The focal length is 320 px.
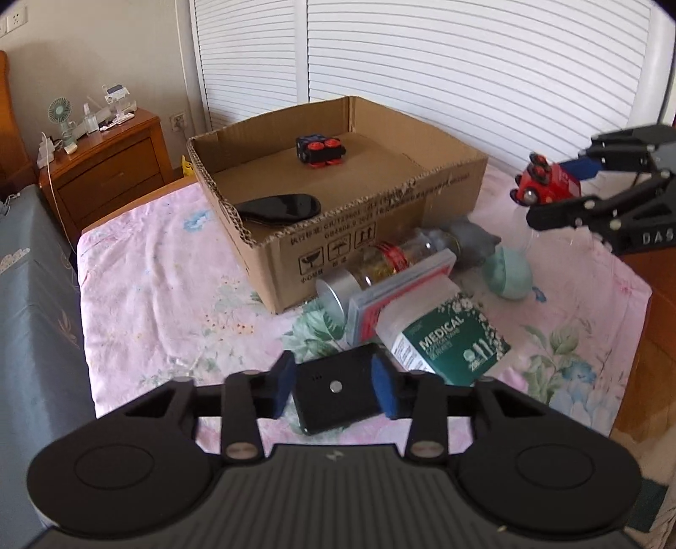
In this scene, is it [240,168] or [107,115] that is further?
[107,115]

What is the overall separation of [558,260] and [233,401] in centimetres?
35.3

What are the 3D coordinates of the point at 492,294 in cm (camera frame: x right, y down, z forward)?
(14.2, 1.0, 25.8)

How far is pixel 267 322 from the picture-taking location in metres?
0.242

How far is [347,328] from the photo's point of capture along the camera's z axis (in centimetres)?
21.6

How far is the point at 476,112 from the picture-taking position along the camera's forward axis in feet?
1.609

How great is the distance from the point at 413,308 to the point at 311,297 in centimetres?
8.9

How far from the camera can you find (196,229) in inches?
12.59

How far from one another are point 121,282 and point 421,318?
28.5cm

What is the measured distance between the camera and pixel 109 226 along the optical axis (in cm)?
32.7

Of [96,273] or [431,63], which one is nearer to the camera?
[96,273]

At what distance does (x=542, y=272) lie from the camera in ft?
0.904

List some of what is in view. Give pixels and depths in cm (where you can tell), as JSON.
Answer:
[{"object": "red card case", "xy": [401, 291], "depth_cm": 20.3}, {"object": "green medical box", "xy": [452, 338], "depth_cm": 18.5}, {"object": "clear bottle", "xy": [380, 264]}, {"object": "black oval case", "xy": [279, 206], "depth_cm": 28.9}, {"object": "blue toy car", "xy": [318, 151], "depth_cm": 35.5}, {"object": "wooden nightstand", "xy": [105, 169], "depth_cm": 79.1}]

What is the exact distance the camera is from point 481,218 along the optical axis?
33.0 cm

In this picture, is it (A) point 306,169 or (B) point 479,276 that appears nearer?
(B) point 479,276

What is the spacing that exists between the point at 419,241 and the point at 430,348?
0.314 ft

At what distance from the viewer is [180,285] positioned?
0.881ft

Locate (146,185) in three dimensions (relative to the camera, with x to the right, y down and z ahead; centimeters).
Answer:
(-68.2, -35.9, 96.0)
